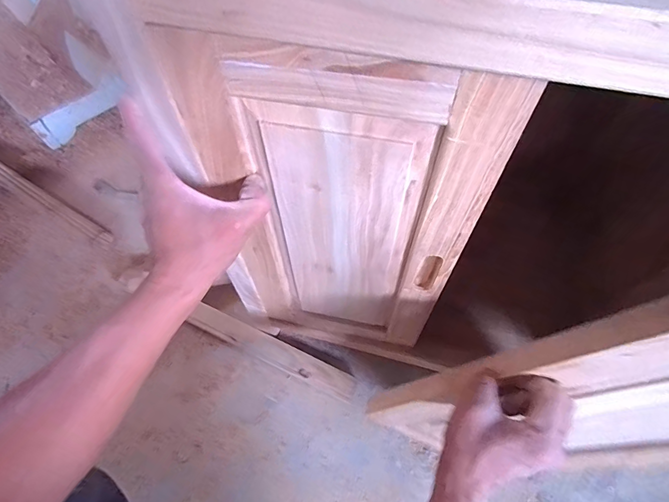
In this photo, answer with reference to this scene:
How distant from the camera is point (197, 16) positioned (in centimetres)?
22.3

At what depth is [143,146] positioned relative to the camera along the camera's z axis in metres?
0.30

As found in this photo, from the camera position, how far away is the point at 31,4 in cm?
111.9

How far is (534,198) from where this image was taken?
74.9 cm

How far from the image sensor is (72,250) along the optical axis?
85.5 cm

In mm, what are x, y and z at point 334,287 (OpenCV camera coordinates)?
(0, 47, 493)

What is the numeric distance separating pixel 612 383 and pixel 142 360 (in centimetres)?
39.1

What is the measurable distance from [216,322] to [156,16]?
0.58 metres

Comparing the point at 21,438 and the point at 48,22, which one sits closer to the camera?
the point at 21,438

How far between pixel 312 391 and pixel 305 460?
0.11 meters

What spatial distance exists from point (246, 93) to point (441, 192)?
0.16 metres

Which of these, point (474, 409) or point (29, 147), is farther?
point (29, 147)

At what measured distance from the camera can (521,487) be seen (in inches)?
23.32

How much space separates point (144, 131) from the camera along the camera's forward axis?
0.29 m

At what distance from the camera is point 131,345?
295 millimetres

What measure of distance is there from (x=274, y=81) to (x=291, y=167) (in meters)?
0.08

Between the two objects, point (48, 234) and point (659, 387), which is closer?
point (659, 387)

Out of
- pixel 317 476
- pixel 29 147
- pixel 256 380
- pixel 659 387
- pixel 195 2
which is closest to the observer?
pixel 195 2

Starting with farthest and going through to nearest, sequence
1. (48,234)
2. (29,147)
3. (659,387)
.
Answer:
(29,147), (48,234), (659,387)

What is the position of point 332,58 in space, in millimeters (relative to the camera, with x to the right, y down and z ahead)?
(-1, -114, 226)

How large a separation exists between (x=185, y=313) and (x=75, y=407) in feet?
0.32

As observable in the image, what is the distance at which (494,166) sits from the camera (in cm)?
26.7

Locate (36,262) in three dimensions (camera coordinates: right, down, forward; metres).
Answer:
(-0.666, 0.026, 0.854)
